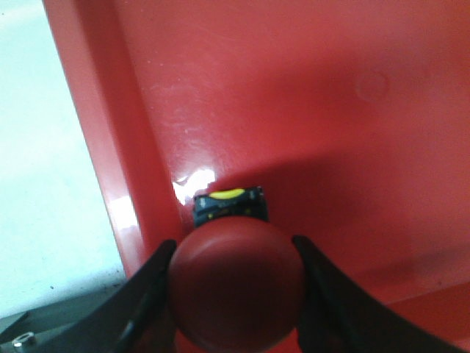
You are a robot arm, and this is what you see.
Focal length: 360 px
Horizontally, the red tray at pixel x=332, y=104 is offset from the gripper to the right.
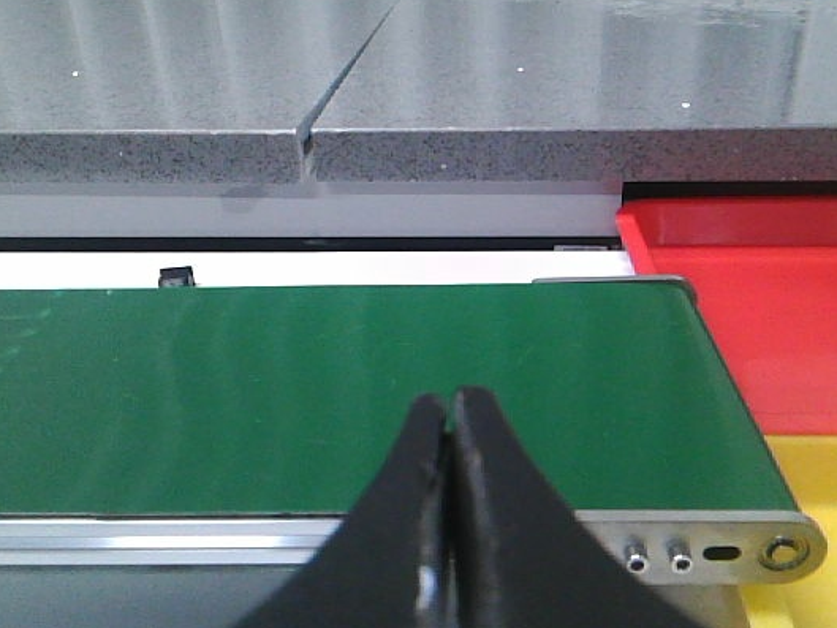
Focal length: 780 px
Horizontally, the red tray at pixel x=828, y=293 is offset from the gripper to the right.
